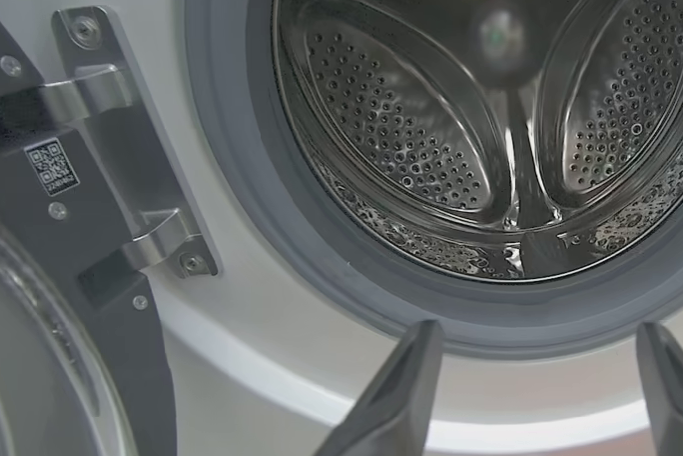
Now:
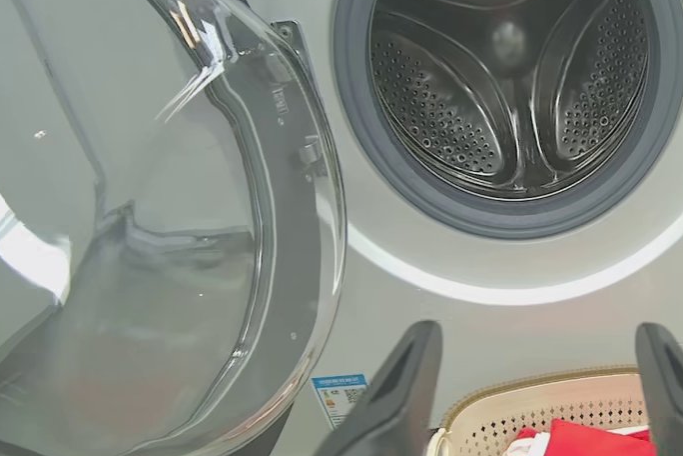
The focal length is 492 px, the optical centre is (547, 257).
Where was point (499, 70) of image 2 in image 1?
[489, 77]
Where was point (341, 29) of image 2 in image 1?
[199, 20]
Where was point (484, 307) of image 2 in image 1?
out of view
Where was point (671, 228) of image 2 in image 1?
out of view
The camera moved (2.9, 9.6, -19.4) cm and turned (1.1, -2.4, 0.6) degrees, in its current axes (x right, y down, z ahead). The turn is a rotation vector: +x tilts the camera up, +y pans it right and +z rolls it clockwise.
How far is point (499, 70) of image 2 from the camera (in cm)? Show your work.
In image 1: (489, 77)
Lens distortion: small
Without the rotation = (489, 77) rotated by (-1.1, 2.4, -0.6) degrees = (508, 89)
Disparity in y = 89 − 70 = 19 px
Pixels from centre = 89 − 257 = -168 px
Depth = (focal length × move down − pixels from centre × move ahead) ÷ disparity = (492 × 9.6 − (-168) × (-19.4)) ÷ 19 = (4723.2 − 3259.2) ÷ 19 = 1464 ÷ 19 = 77.1 cm
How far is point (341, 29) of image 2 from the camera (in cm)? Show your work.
In image 1: (199, 20)
Lens distortion: too large to triangulate
Estimated depth ≈ 41.3 cm
